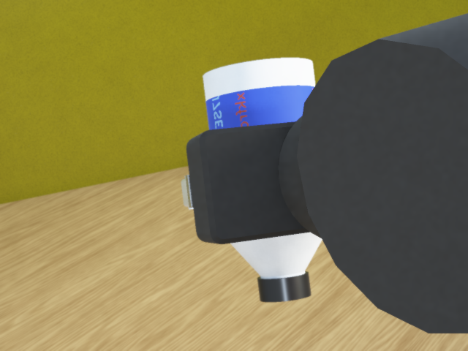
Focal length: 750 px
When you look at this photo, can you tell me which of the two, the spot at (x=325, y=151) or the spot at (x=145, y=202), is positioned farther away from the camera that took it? spot at (x=145, y=202)
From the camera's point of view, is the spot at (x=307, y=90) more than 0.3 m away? Yes.
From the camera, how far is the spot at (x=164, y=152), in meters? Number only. 2.94
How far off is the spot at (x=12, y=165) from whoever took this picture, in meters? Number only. 2.74
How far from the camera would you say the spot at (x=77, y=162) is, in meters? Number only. 2.83
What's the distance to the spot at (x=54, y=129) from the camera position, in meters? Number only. 2.75
